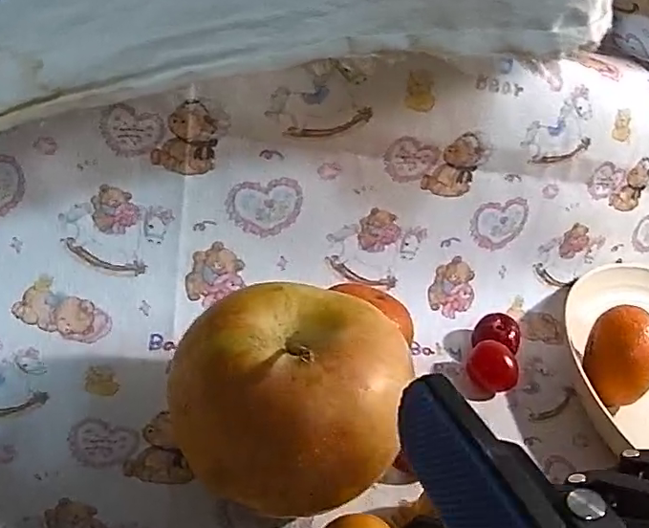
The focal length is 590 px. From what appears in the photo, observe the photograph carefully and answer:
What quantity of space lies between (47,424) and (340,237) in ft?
0.53

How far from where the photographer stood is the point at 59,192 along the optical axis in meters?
0.24

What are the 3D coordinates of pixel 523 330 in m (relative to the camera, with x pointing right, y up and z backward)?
(0.117, -0.039, -0.326)

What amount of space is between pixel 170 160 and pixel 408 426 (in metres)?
0.18

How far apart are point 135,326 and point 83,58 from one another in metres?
0.14

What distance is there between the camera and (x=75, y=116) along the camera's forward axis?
0.751 feet

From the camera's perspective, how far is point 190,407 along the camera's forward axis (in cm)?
17.4

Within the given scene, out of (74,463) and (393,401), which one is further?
(74,463)

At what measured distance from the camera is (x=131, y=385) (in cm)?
24.1

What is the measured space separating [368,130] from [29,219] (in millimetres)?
162

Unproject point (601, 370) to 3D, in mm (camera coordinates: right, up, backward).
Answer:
(140, -53, -265)

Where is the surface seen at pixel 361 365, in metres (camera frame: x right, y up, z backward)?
(0.012, -0.031, -0.177)

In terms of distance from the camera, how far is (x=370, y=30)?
0.17 meters

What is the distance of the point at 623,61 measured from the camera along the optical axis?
30.8 cm

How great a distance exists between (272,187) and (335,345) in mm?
109

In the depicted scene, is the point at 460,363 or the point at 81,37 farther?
the point at 460,363

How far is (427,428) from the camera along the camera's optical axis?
0.11m

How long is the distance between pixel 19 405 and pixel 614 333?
0.897ft

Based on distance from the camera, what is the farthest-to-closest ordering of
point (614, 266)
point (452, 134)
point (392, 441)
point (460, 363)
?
point (614, 266) → point (460, 363) → point (452, 134) → point (392, 441)

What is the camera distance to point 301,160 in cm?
26.4

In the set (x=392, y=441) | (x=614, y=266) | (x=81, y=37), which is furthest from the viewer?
(x=614, y=266)

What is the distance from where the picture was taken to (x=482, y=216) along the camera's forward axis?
30.6cm

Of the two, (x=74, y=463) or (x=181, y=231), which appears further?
(x=181, y=231)
